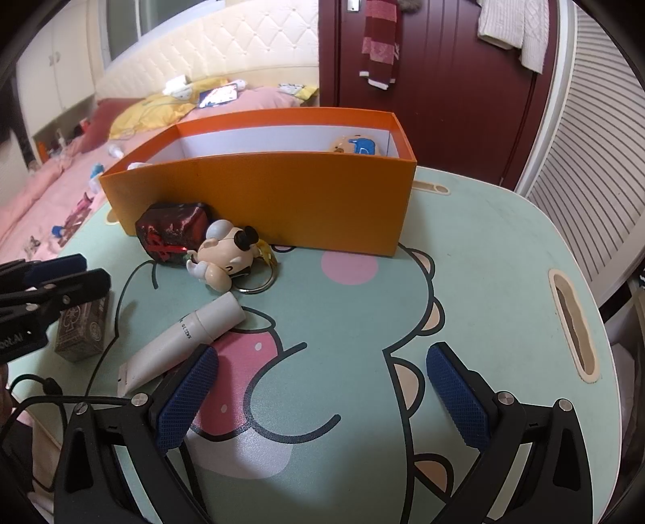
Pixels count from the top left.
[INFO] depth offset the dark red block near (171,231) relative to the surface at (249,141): -10 cm
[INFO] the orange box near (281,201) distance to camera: 14 cm
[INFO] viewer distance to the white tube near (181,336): 10 cm
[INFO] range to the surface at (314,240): 16 cm
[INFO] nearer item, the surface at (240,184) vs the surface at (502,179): the surface at (240,184)
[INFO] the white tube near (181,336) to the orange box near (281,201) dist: 9 cm
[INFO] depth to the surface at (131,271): 15 cm
